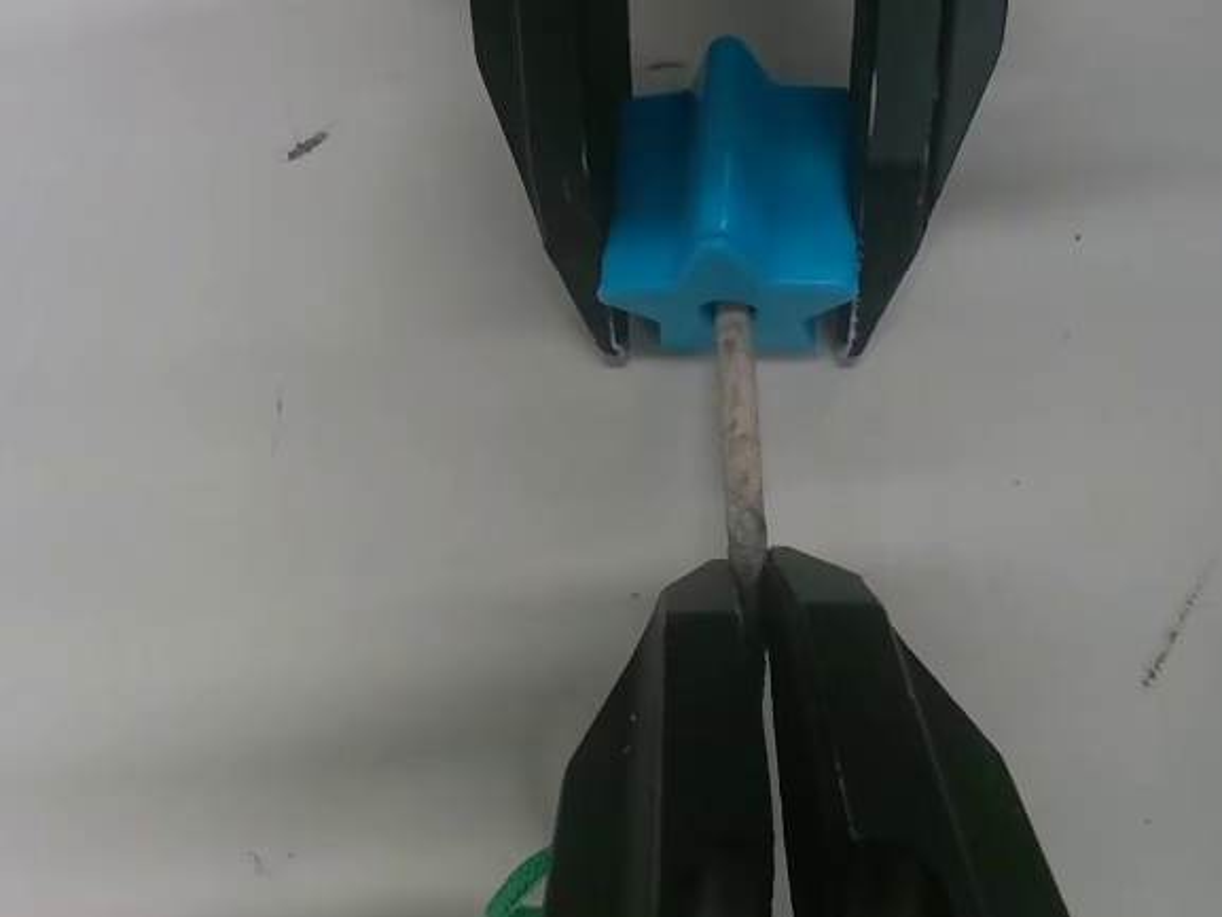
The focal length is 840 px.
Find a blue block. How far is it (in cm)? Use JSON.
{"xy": [731, 210], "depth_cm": 9.9}
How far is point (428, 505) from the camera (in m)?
0.126
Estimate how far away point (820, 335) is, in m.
0.125
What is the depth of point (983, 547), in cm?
11.6
